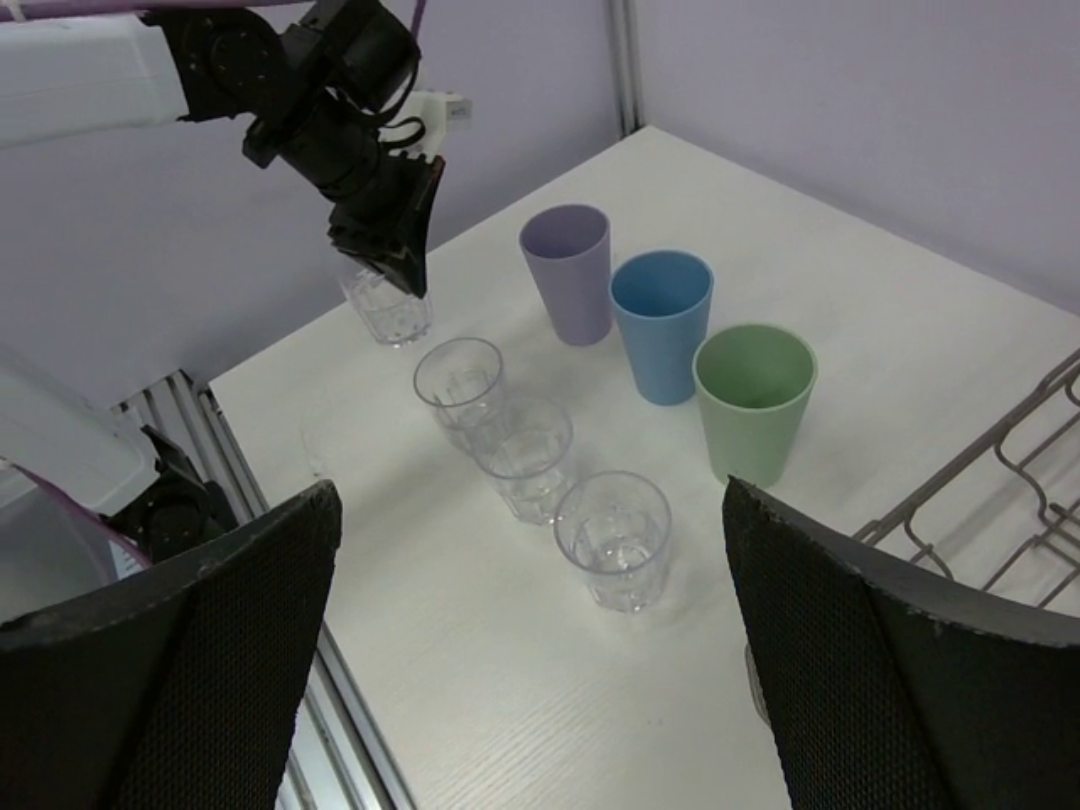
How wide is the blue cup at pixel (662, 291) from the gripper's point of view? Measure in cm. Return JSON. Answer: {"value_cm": 7.1}
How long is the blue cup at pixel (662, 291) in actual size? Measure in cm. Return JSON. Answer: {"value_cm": 14.1}
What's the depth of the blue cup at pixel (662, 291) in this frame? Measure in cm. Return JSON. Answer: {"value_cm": 59.9}
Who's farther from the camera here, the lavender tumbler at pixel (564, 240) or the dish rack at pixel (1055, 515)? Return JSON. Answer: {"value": "lavender tumbler"}
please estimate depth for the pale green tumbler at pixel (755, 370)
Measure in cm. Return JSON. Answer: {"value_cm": 52.6}
